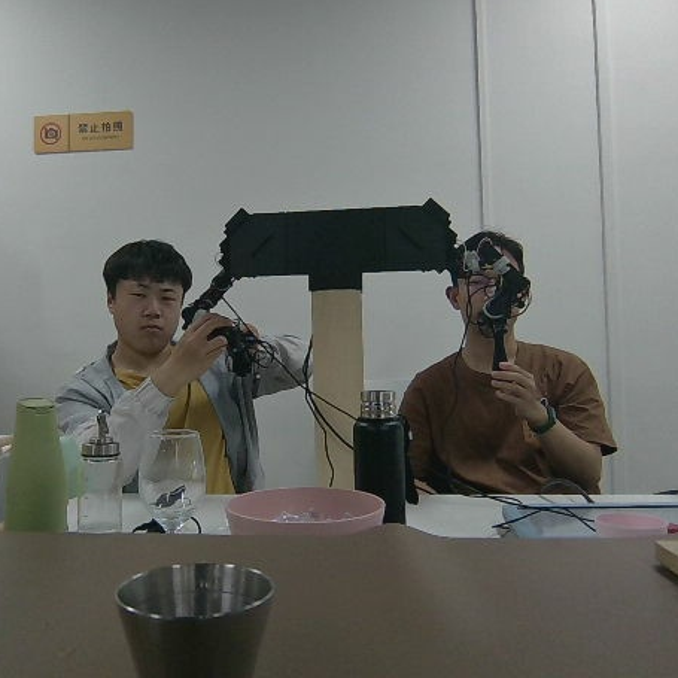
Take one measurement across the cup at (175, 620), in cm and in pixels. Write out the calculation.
Physical size ≈ 4.0 cm
Opposite edges: (122, 620), (265, 620)
Apparent size = 265 - 122 = 143 px
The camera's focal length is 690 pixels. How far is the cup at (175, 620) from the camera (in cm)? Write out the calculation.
Depth = focal length × physical size / apparent size = 690 × 4.0 / 143 = 19.3 cm
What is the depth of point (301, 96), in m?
2.636
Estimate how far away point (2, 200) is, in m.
2.734
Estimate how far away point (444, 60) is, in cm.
258.5
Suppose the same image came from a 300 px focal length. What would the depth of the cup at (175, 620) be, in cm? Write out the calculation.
Depth = focal length × physical size / apparent size = 300 × 4.0 / 143 = 8.4 cm
